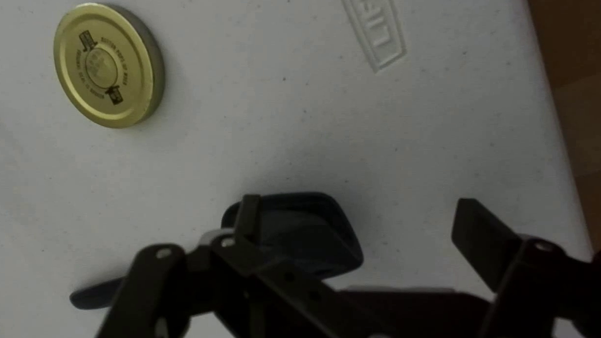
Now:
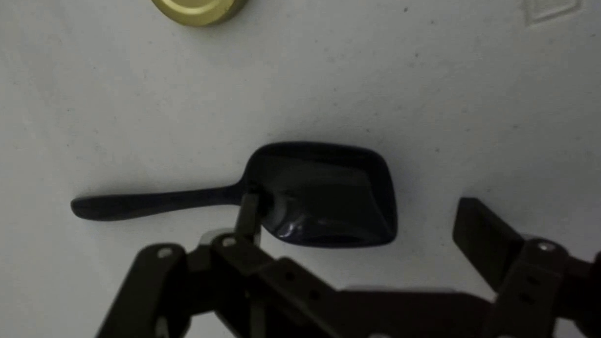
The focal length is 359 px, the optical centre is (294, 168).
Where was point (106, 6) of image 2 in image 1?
[48, 126]
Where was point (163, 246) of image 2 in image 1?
on the gripper
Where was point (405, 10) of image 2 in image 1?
[284, 79]
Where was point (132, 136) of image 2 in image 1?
[98, 228]
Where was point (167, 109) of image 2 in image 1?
[122, 198]
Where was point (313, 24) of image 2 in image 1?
[219, 104]
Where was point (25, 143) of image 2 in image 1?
[4, 257]
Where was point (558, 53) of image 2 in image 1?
[404, 87]
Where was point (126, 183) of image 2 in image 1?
[103, 271]
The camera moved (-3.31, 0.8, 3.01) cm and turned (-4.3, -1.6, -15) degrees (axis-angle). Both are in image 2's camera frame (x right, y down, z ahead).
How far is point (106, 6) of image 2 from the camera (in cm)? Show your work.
Match in image 1: (48, 126)
Lens distortion: small
With the camera's turn undone = (48, 126) rotated by (4.3, 1.6, 15) degrees = (81, 38)
Parallax in y = 38 - 6 = 32 px
Pixels from centre = 38 - 168 = -130 px
Depth = (focal length · move down - pixels from centre · move ahead) / parallax = (359 · 0.8 - (-130) · 3.01) / 32 = (287.2 - (-391.3)) / 32 = 678.5 / 32 = 21.2 cm
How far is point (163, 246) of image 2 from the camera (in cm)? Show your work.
Match in image 1: it moves with the camera, so can't triangulate
Depth by eye ≈ 10.8 cm
